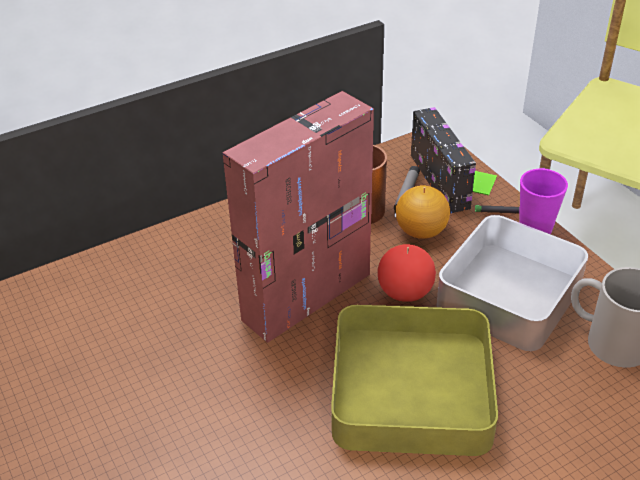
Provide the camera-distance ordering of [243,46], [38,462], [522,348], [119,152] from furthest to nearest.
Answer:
[243,46]
[119,152]
[522,348]
[38,462]

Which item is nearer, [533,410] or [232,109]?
[533,410]

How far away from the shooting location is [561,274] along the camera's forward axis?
51.83 inches

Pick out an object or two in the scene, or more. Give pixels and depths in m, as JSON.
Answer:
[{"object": "box", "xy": [301, 212], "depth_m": 1.139}, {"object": "cup", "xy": [539, 206], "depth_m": 1.327}]

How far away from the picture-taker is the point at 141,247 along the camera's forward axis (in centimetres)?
138.3

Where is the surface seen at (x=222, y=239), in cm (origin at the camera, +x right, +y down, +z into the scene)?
(-15.1, -0.1, 139.4)

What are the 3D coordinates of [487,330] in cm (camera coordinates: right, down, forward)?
(21.9, 11.8, 117.8)

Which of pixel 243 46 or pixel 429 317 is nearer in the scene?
pixel 429 317

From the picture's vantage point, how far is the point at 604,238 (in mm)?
2716

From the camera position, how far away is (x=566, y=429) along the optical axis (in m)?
1.114

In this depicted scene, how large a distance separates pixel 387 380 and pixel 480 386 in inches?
4.71

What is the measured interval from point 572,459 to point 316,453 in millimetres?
307

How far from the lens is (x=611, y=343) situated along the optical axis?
1168 mm

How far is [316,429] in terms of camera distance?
112.1 cm

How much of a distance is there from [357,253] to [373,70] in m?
0.574

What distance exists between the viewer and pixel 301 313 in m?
1.252

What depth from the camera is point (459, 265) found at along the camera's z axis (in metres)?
1.299

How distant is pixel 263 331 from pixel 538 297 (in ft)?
1.292
